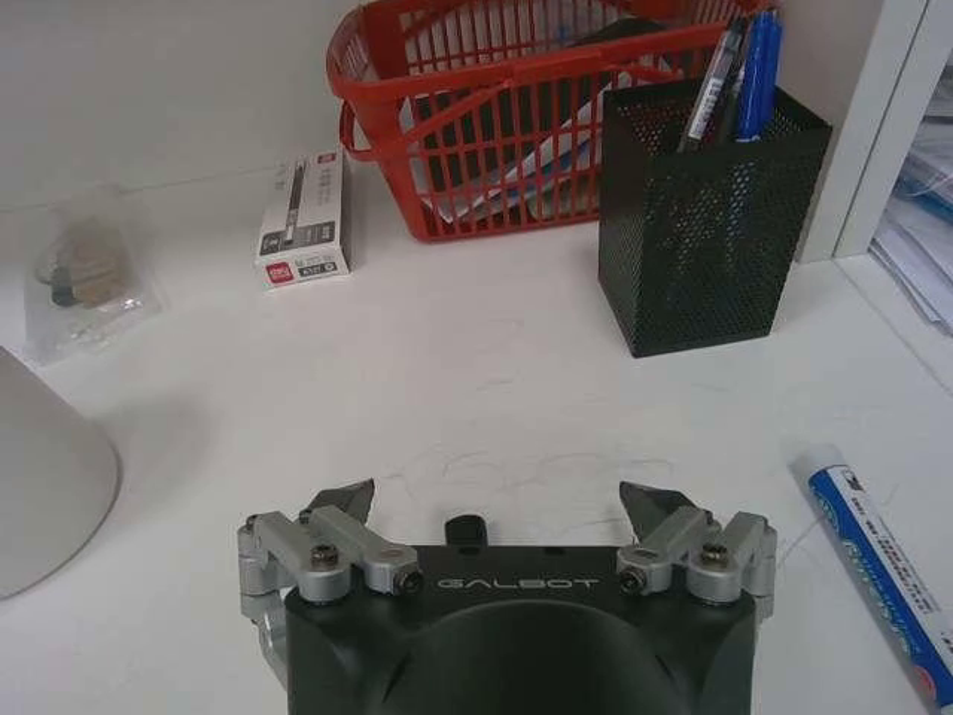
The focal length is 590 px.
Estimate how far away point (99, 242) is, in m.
0.442
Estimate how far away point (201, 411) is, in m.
0.316
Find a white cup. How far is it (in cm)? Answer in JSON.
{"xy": [45, 464], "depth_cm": 24.5}
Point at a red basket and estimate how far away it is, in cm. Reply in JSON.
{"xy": [492, 118], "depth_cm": 32.5}
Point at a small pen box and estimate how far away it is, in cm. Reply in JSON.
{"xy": [306, 216], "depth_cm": 40.5}
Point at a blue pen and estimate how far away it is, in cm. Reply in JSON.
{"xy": [879, 574], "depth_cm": 19.8}
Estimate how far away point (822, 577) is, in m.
0.213
